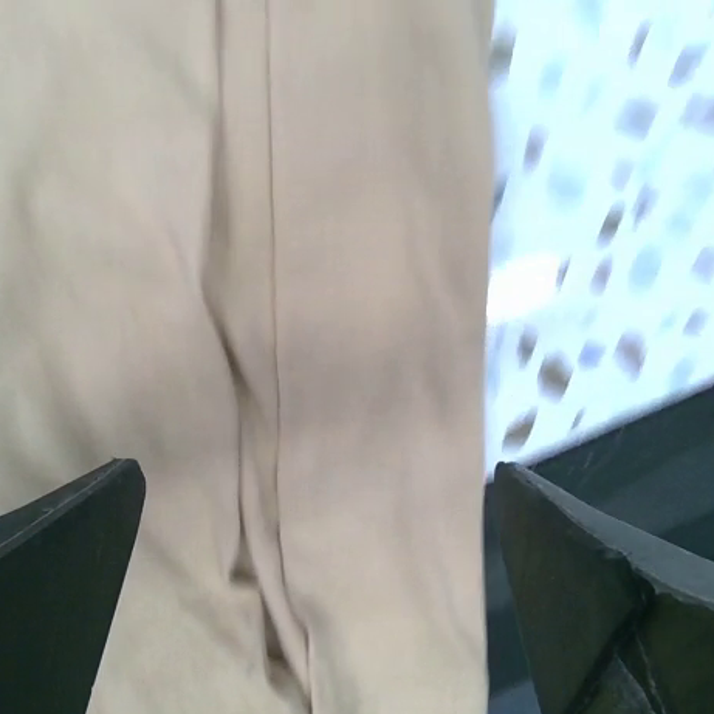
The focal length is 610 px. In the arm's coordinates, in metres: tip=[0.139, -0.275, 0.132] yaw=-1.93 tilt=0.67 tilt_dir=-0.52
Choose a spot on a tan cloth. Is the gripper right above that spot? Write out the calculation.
Tan cloth: at (209, 208)
Going straight down, the gripper lands at: (292, 384)
Error right in the image ≈ -0.033 m
Error up in the image ≈ 0.073 m
Image right, in the arm's axes = (cos(yaw), sin(yaw)) = (cos(-1.93), sin(-1.93)) = (-0.352, -0.936)
Image up, in the arm's axes = (-sin(yaw), cos(yaw)) = (0.936, -0.352)
Move = error right × image right + error up × image up = -0.033 × (-0.352, -0.936) + 0.073 × (0.936, -0.352) = (0.080, 0.005) m
Goal = tip + move = (0.139, -0.275) + (0.080, 0.005) = (0.219, -0.270) m
Distance to move = √(0.080² + 0.005²) = 0.080 m
Lined up (within 0.02 m)? 0.080 ≥ 0.02, so no
